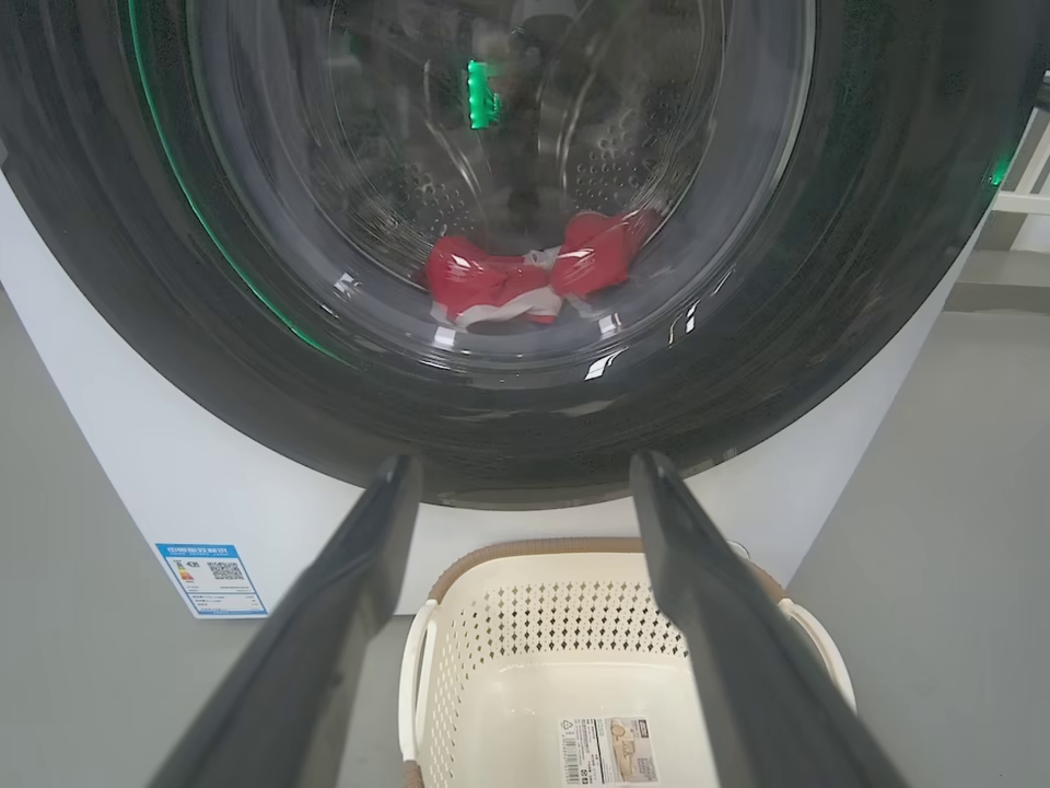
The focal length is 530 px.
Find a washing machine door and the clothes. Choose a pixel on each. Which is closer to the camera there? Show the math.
Washing machine door: pixel (100, 285), depth ~ 25.8 cm
Clothes: pixel (493, 280), depth ~ 38.0 cm
Compare the depths: 25.8 < 38.0
Answer: washing machine door
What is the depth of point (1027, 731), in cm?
45.4
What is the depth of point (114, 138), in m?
0.243
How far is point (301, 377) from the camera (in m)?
0.315
